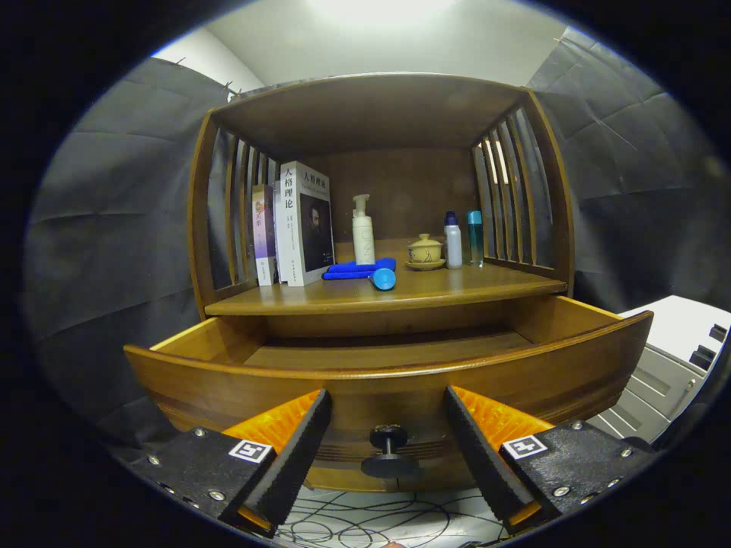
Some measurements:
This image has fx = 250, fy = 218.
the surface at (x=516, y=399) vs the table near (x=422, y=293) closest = the surface at (x=516, y=399)
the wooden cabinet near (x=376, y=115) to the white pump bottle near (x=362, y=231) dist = 287mm
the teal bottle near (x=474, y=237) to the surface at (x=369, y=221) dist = 240mm
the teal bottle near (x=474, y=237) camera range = 522mm
